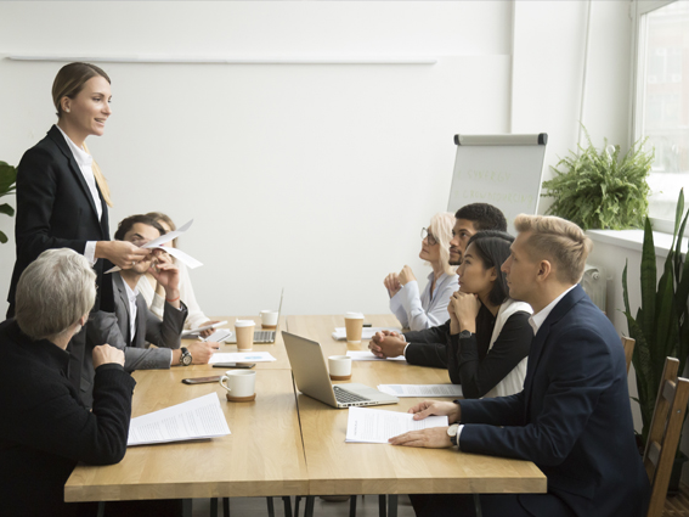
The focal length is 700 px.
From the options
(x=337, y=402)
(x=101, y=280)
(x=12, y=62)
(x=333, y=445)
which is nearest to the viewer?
(x=333, y=445)

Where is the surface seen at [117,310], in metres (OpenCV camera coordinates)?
(-0.87, 0.20, 2.68)

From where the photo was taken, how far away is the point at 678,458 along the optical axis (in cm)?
314

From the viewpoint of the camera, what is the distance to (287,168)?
5.13 metres

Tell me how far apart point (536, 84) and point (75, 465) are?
4.28m

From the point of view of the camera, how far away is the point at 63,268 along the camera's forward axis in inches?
67.7

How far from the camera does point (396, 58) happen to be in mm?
5053

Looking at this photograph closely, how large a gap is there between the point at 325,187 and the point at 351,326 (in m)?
2.20

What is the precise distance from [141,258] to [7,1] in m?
3.43

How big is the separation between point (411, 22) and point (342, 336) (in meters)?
2.81

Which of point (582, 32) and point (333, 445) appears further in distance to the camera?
point (582, 32)

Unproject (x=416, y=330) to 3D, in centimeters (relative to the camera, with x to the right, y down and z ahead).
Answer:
(33, 33, 323)

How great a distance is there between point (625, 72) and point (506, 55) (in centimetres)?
84

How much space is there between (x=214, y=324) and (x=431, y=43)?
283 centimetres

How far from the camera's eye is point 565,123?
5.07 metres

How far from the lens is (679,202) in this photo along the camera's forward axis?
3.16m

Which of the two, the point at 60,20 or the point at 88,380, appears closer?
the point at 88,380

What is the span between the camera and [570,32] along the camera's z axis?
5024 mm

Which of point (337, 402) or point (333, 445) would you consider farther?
point (337, 402)

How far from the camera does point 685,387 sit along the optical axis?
5.82 ft

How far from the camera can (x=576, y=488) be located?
1.78 metres

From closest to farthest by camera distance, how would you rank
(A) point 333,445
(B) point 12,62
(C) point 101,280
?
1. (A) point 333,445
2. (C) point 101,280
3. (B) point 12,62

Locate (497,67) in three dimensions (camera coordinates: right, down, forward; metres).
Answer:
(1.11, -1.38, 5.10)
